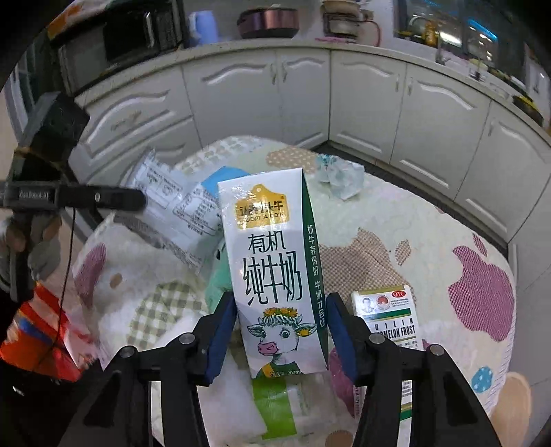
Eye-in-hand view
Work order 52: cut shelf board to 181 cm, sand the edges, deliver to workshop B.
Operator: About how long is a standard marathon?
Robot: about 42 kilometres
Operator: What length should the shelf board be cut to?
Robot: 181 cm
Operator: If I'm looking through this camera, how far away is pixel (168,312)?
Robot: Somewhere near 18 centimeters.
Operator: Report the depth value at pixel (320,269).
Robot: About 11 centimeters.
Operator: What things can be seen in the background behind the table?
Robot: cabinets, a countertop, a tap and pots
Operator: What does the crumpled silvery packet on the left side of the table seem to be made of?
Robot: foil or shiny plastic
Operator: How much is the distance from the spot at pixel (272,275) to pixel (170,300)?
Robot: 13 centimeters or so.
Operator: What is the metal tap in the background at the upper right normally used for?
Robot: running water
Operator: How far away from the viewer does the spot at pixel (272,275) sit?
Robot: The depth is 11 centimeters.
